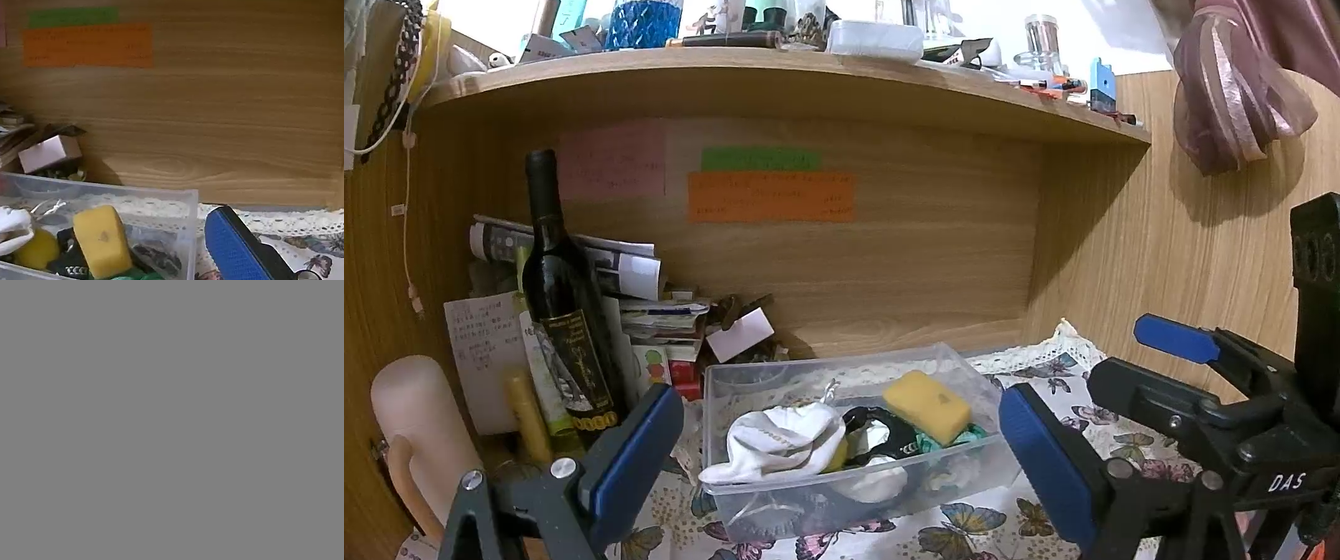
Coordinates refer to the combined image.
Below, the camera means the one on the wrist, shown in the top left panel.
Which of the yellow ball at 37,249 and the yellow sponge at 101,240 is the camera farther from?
The yellow ball is further.
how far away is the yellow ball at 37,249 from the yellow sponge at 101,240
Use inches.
They're about 3.7 inches apart.
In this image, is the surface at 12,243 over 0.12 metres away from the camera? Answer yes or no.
Yes.
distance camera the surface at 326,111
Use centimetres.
Roughly 46.0 centimetres from the viewpoint.
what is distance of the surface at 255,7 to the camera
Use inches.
Depth: 16.6 inches.
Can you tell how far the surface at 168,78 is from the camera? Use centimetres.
The surface at 168,78 sits about 46.4 centimetres away.
